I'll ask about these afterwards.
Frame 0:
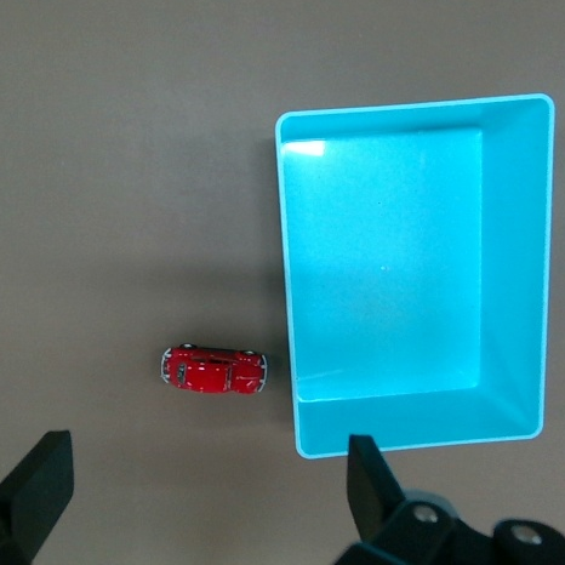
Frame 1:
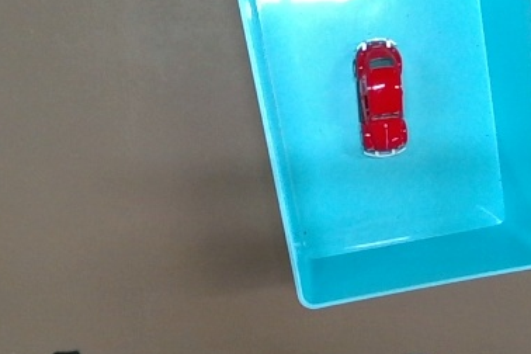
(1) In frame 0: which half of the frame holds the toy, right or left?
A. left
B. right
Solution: A. left
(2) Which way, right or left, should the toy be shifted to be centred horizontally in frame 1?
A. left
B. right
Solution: A. left
